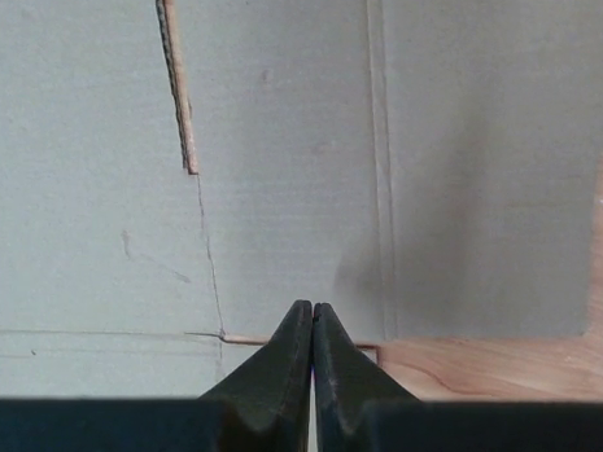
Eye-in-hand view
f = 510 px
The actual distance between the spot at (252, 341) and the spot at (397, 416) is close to 157 mm.
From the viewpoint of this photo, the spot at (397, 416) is 33 mm away.
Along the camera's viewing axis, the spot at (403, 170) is 157 mm out.
